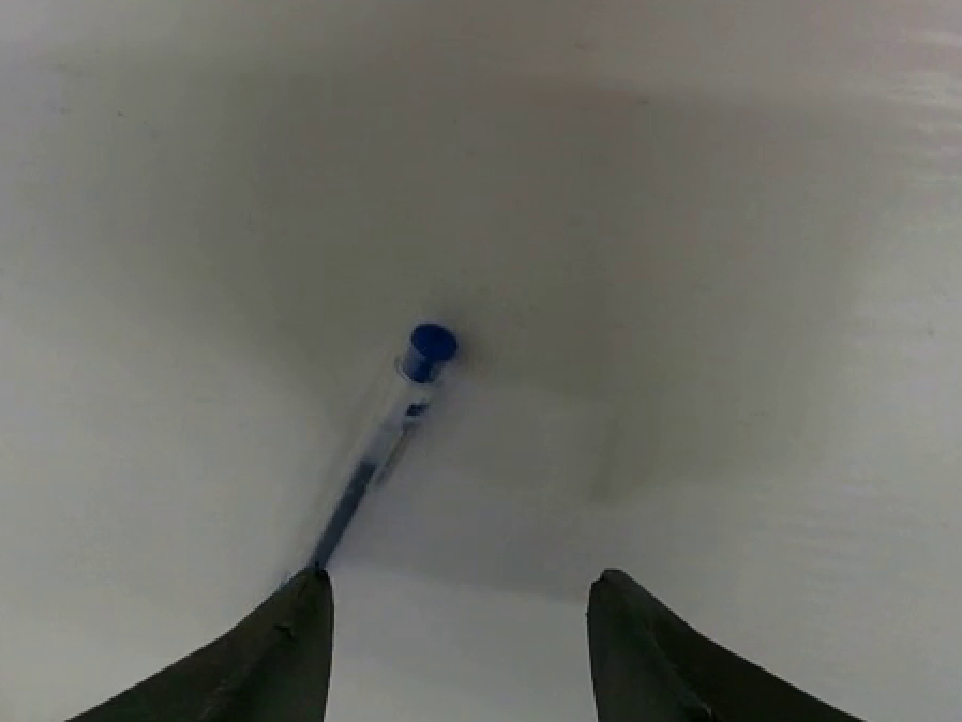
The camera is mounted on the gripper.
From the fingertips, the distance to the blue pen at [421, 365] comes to 4 centimetres.
